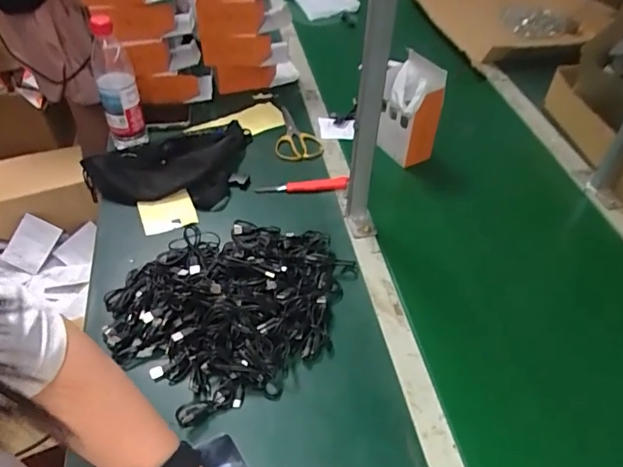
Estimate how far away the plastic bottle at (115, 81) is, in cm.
84.3
